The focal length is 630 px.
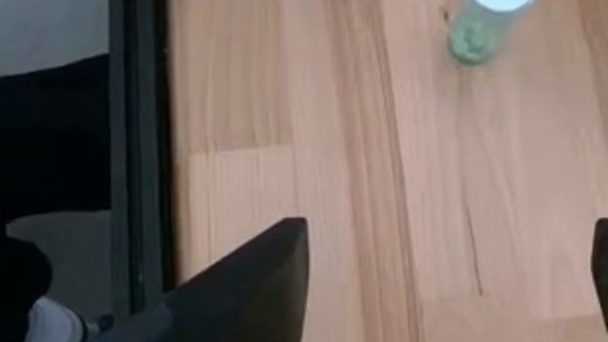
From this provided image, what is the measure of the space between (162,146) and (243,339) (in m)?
0.229

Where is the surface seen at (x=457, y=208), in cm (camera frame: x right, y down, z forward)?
(6.9, 1.7, 27.4)

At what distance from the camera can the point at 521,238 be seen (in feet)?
0.880

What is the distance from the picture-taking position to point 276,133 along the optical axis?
289 mm

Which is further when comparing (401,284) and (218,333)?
(401,284)

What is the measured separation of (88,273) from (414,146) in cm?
88.7

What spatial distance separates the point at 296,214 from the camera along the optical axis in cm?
28.1

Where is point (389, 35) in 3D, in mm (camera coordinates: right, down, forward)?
(41, -64, 292)

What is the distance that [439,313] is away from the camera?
266 millimetres

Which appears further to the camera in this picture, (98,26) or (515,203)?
(98,26)

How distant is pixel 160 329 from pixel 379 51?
23.9 cm

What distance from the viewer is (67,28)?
1158mm

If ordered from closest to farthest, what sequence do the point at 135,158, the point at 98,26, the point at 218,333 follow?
the point at 218,333 → the point at 135,158 → the point at 98,26

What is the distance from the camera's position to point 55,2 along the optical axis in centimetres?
116.9

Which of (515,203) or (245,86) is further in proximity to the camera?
(245,86)

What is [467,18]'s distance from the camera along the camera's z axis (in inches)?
9.79

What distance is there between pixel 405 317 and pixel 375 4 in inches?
5.71

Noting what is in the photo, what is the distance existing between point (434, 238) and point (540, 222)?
1.91 inches

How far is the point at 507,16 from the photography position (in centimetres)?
22.8

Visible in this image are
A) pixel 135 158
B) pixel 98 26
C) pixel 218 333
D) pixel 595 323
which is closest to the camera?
pixel 218 333

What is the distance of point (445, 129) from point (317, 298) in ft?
0.307

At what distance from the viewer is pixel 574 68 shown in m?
0.280

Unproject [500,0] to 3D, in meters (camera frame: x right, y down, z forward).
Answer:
(0.074, -0.064, 0.225)
